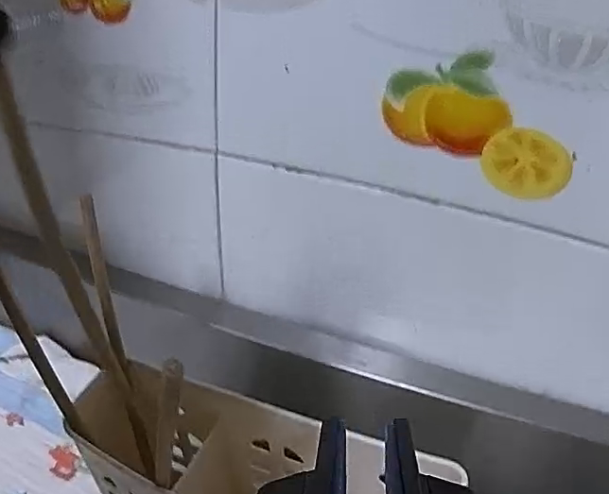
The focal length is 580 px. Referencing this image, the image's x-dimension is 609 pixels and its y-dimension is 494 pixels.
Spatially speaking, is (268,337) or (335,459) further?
(268,337)

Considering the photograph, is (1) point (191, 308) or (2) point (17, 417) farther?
(2) point (17, 417)

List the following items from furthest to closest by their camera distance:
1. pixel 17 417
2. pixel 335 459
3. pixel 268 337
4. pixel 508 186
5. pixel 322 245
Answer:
1. pixel 17 417
2. pixel 268 337
3. pixel 322 245
4. pixel 508 186
5. pixel 335 459

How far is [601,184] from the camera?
0.841ft

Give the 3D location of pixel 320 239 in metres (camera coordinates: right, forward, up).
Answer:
(0.009, 0.344, 0.004)

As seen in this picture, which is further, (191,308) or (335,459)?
(191,308)

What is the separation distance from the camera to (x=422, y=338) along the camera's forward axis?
1.139ft

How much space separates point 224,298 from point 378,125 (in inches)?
6.82

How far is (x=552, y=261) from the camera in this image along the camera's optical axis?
0.942ft

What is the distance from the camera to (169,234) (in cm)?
39.6

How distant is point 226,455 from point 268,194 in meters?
0.152

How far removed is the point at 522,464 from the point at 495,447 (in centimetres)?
2.2

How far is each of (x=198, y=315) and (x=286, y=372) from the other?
72 mm

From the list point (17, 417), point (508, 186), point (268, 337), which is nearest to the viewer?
point (508, 186)

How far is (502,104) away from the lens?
26.0cm

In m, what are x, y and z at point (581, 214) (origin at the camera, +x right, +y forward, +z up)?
(0.138, 0.269, 0.018)

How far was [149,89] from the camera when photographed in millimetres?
343

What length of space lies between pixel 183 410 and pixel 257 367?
82 millimetres

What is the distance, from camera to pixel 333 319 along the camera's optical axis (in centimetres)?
37.0

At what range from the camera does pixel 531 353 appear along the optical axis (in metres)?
0.319

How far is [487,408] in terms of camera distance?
32.4cm

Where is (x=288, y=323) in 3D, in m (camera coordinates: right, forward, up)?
(-0.011, 0.385, -0.051)

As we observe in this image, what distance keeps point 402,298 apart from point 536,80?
5.94 inches
